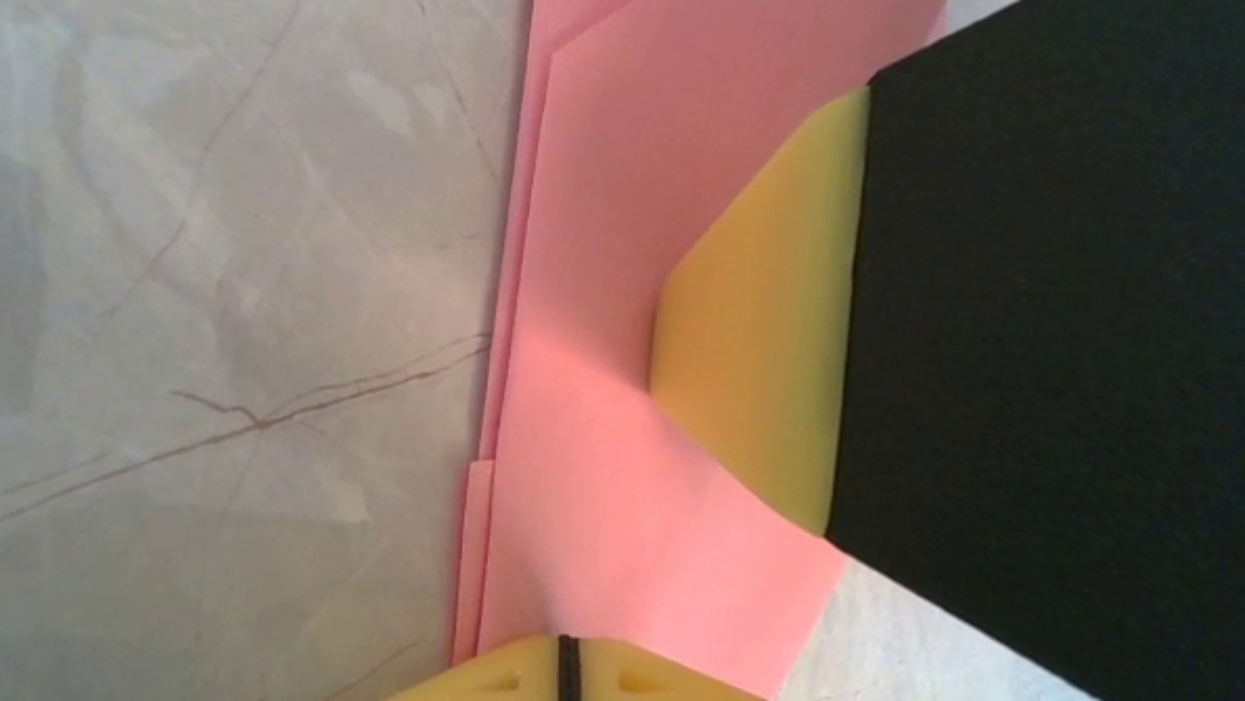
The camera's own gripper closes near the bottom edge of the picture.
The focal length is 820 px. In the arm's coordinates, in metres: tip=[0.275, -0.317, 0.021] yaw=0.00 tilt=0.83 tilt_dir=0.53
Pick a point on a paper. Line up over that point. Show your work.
Paper: at (616, 496)
Going straight down, the gripper lands at: (543, 671)
Offset right in the picture ≈ 0.011 m
Offset up in the picture ≈ 0.019 m
Picture right, in the arm's axes = (cos(yaw), sin(yaw)) = (cos(0.00), sin(0.00)) = (1.000, 0.000)
Picture up, in the arm's axes = (-sin(yaw), cos(yaw)) = (0.000, 1.000)
Move = offset right × picture right + offset up × picture up = 0.011 × (1.000, 0.000) + 0.019 × (0.000, 1.000) = (0.011, 0.019) m
Goal = tip + move = (0.275, -0.317) + (0.011, 0.019) = (0.286, -0.298) m
Distance to move = √(0.011² + 0.019²) = 0.022 m
Lined up to begin with (within 0.02 m)? 0.022 ≥ 0.02, so no
